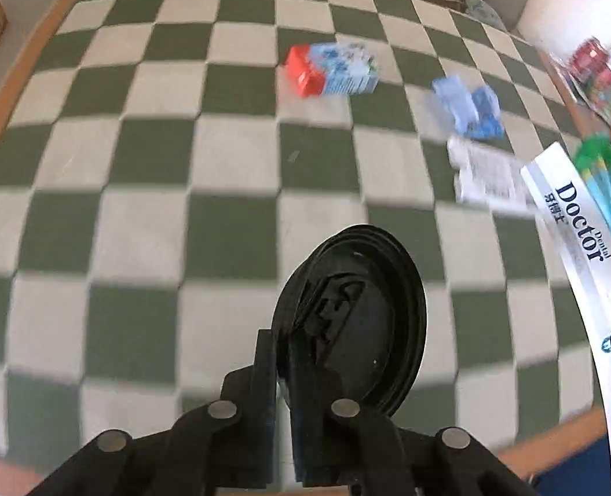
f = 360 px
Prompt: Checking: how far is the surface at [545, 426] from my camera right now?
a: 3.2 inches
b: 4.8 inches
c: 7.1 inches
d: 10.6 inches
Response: d

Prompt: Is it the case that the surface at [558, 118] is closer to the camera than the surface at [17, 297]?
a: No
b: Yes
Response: a

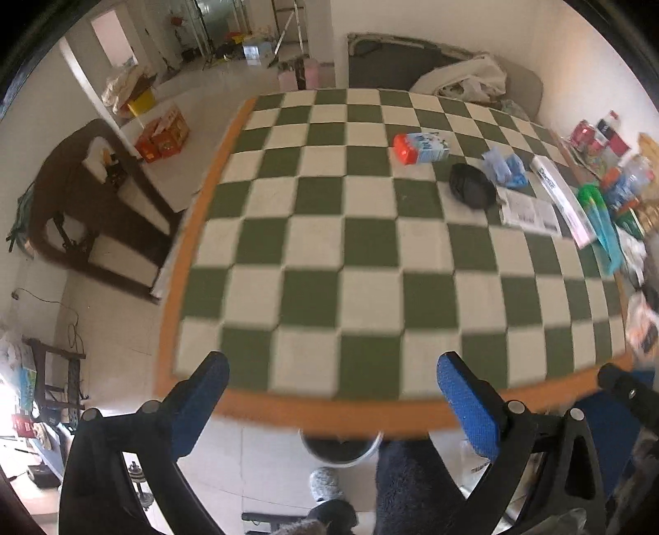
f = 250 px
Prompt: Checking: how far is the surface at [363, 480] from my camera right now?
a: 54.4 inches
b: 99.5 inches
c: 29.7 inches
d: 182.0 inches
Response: c

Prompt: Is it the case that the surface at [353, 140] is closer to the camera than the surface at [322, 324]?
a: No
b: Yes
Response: a

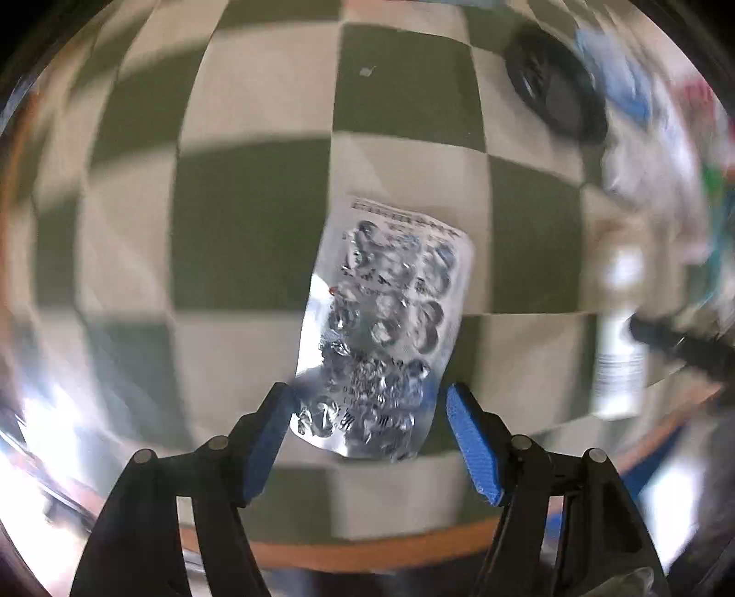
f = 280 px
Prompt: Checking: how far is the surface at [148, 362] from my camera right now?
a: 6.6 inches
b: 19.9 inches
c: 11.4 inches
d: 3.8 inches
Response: d

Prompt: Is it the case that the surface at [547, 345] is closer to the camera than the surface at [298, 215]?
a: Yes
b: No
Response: b

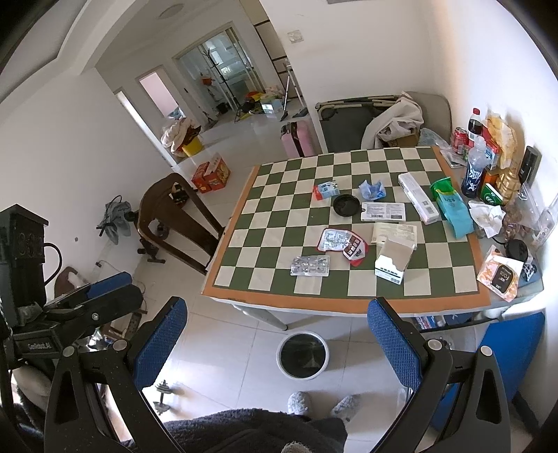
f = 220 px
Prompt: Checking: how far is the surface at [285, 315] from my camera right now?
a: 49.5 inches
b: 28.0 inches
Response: a

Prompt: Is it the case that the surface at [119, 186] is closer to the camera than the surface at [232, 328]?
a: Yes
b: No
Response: b

